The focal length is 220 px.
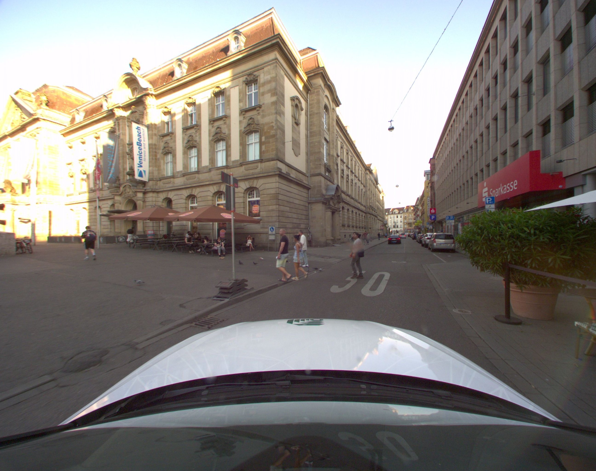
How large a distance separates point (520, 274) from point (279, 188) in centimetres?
1634

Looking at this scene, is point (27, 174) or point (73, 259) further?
point (27, 174)

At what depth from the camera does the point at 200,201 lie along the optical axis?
870 inches

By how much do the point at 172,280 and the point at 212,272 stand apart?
1.81 metres

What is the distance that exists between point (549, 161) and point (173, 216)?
73.3ft

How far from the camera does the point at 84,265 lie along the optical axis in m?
9.88

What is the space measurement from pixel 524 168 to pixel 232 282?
15356 mm

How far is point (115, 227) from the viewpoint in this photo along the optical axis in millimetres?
29580

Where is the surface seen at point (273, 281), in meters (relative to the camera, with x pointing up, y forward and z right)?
(-1.48, 7.01, -0.90)

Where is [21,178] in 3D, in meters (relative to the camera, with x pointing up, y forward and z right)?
(8.20, 33.16, -41.81)

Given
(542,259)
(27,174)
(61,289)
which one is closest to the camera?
(542,259)

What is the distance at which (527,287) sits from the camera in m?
3.85

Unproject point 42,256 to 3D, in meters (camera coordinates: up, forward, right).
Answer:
(-1.27, 12.72, -14.81)

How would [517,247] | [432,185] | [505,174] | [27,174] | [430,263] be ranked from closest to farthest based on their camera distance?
[517,247] < [430,263] < [505,174] < [27,174] < [432,185]

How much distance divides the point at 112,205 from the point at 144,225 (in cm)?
857

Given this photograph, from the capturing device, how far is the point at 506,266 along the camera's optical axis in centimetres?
386

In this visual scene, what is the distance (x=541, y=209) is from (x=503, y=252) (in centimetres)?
82

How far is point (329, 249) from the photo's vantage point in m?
20.9

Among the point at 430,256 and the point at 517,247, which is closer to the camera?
the point at 517,247

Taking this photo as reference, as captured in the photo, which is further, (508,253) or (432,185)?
(432,185)

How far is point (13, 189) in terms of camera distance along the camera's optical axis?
109 ft

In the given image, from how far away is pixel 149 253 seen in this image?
15.0 m

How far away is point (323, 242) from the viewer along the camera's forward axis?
2356 cm
